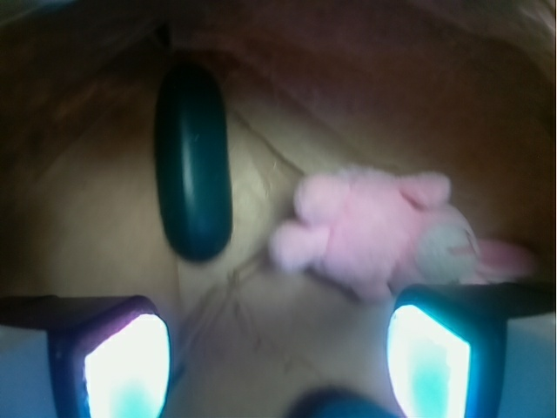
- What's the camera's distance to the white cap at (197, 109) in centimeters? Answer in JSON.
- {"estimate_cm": null}
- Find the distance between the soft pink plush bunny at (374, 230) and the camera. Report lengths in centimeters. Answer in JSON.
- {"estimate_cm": 9.4}
